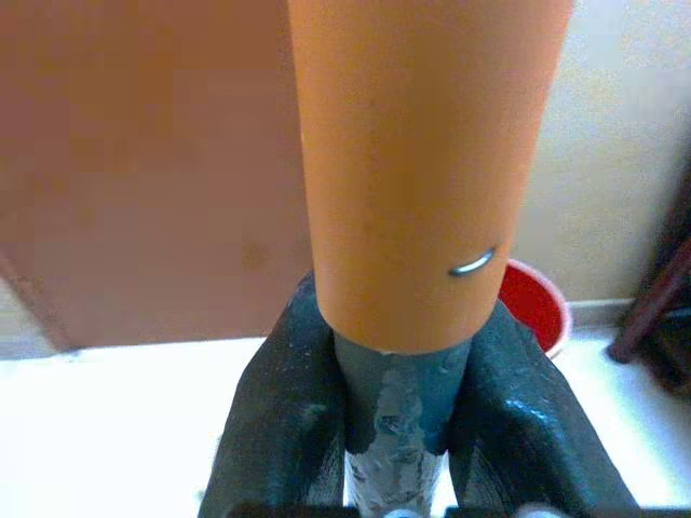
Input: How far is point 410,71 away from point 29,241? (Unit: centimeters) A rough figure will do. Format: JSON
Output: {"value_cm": 95}
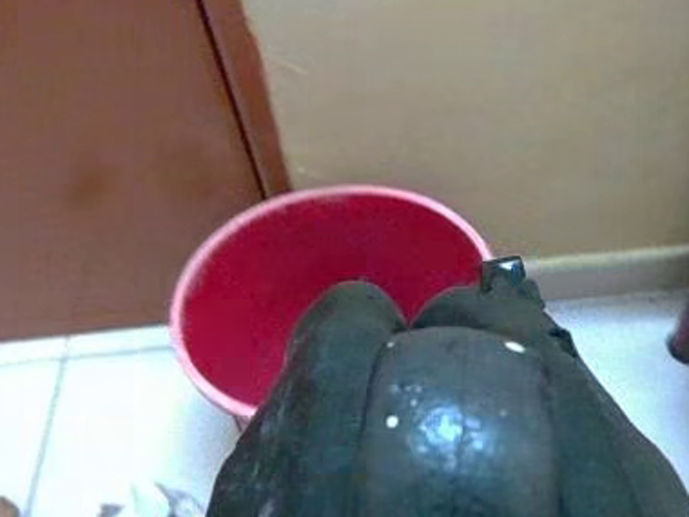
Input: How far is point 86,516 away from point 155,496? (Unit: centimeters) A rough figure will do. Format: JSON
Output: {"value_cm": 9}
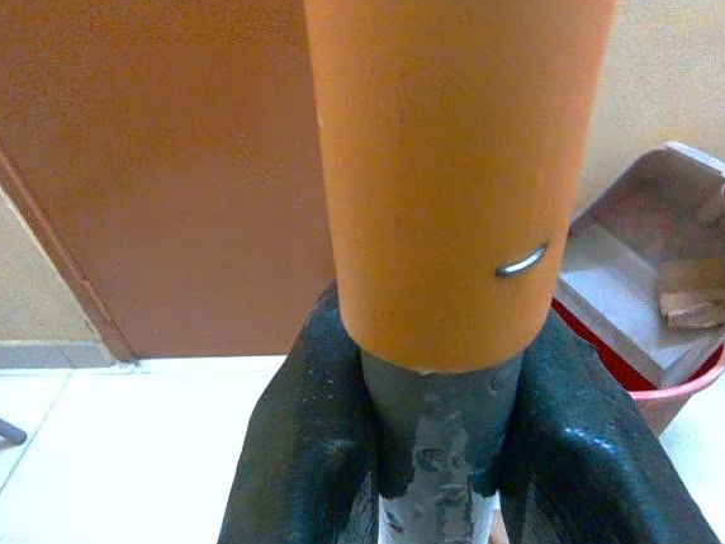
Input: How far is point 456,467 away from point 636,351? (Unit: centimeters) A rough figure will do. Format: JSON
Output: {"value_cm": 71}
